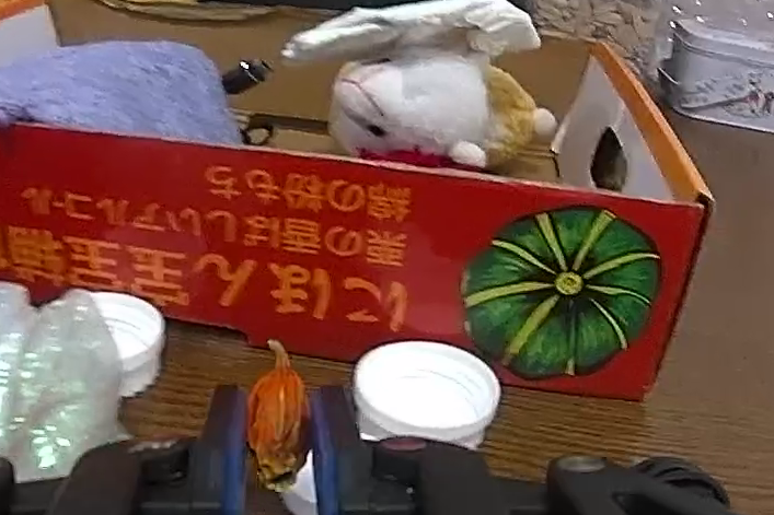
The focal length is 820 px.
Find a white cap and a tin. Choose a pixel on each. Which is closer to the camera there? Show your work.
White cap: pixel (424, 394), depth ≈ 21.9 cm
Tin: pixel (736, 82), depth ≈ 52.5 cm
Compare the depths: 21.9 < 52.5
Closer: white cap
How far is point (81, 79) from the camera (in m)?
0.319
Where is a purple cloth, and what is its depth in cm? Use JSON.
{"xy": [101, 82], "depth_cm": 31.9}
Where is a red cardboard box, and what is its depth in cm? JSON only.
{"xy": [232, 241], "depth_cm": 24.5}
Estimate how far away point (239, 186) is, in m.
0.237
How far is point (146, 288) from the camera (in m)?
0.261
